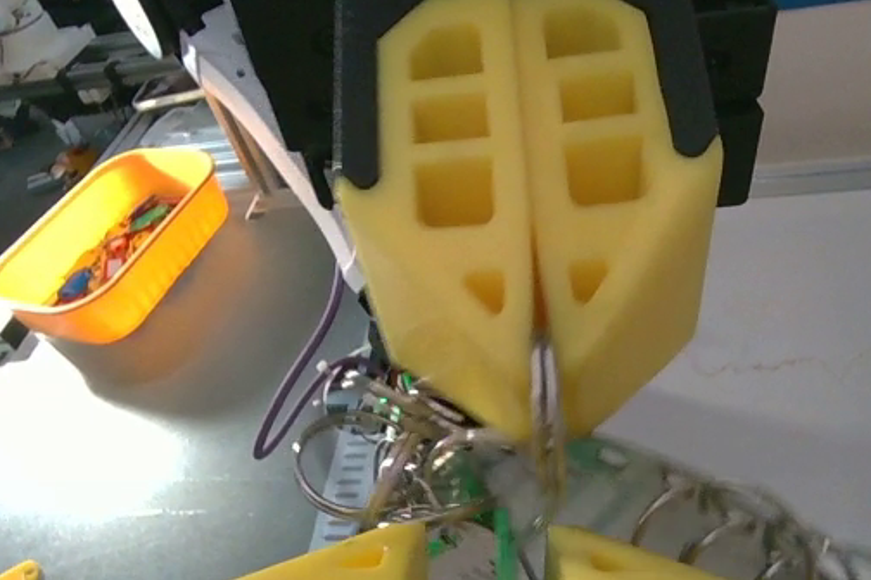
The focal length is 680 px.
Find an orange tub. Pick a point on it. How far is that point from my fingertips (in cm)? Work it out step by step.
Where the fingertips would meet: pixel (486, 556), depth ~ 9.4 cm
Orange tub: pixel (28, 271), depth ~ 68.4 cm
Ahead = object depth - fingertip depth = 68.4 - 9.4 = 59.0 cm
Right of the fingertips ~ -45.7 cm
Down from the fingertips ~ -7.7 cm
Total distance = sqrt(ahead**2 + right**2 + down**2) = sqrt(59.0**2 + (-45.7)**2 + (-7.7)**2) = 75.0 cm
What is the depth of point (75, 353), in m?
0.653
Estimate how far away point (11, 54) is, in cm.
107.7
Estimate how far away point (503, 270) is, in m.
0.081
